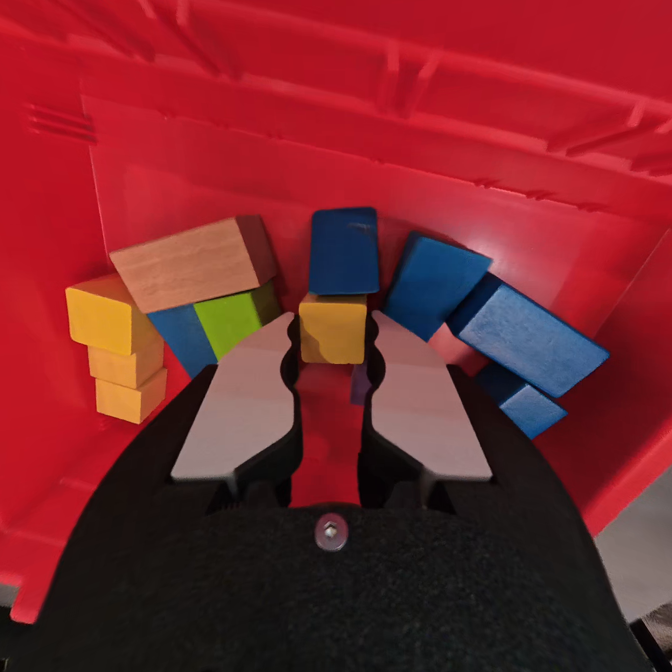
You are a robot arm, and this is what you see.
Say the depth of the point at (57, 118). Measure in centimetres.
11.3 centimetres

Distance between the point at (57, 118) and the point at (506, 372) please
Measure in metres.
0.227 metres

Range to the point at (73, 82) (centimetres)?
10.6 centimetres

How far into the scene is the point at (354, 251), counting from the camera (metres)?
0.122 metres

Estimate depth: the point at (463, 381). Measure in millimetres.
87 millimetres

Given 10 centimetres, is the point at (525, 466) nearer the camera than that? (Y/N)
Y

